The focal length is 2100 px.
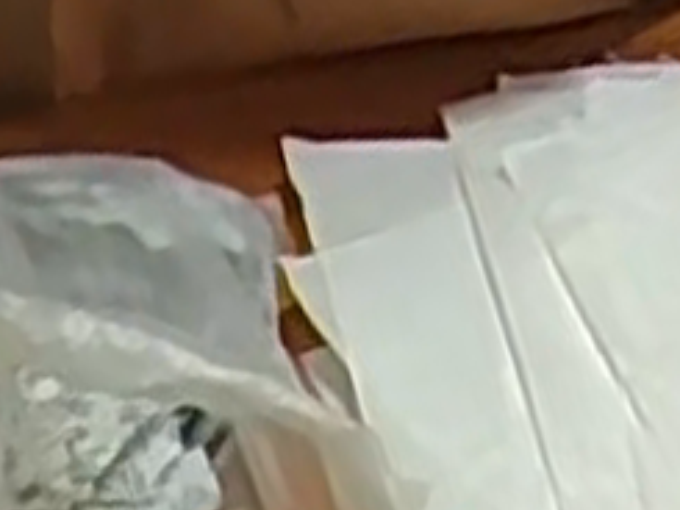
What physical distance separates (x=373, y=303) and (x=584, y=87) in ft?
0.46

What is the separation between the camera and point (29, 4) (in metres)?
0.84

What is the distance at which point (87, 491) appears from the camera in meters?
0.68

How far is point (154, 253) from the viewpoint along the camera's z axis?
70.8 cm

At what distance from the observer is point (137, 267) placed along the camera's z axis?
0.70 meters

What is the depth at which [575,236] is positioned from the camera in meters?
0.78

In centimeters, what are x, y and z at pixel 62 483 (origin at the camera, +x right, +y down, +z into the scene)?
(-9.1, 7.5, 68.0)

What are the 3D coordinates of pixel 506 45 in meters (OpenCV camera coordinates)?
(0.072, -0.090, 0.915)

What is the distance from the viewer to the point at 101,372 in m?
0.62

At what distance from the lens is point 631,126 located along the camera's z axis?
83.0 cm

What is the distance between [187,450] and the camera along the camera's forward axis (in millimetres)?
709

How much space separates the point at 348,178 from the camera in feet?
2.68

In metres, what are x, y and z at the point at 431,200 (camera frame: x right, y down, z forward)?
(0.035, -0.021, 0.811)

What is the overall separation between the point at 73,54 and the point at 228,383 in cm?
29.3
